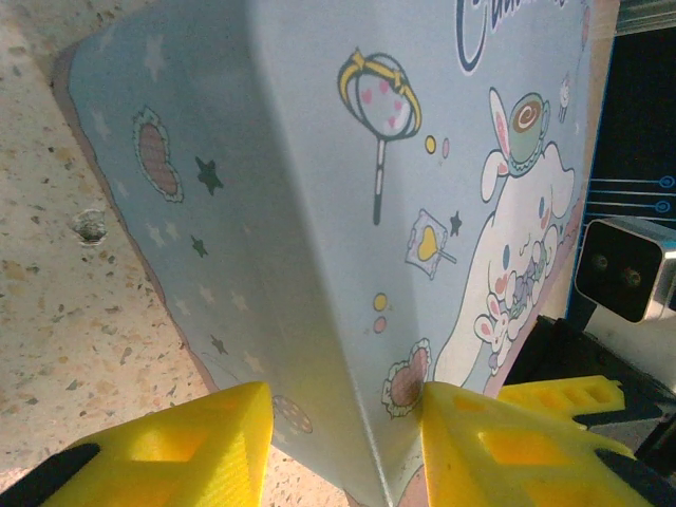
The surface at column 322, row 489 and the surface at column 423, row 70 differ in depth, and the closer of them is the surface at column 423, row 70.
The distance from the surface at column 322, row 489 to the surface at column 166, row 360 is 116 mm.
Measured from the camera, the surface at column 161, row 345 is 121 mm away.
The surface at column 36, row 136 appears at a camera distance of 91 mm.
The range from the camera to the surface at column 166, row 360 is 123 mm.
The surface at column 458, row 115 and the surface at column 423, row 70 are 16 mm apart.
The surface at column 458, row 115 is at a depth of 80 mm.
Measured in 3D, the distance from the surface at column 308, row 382 to the surface at column 36, row 136 is 81 mm.
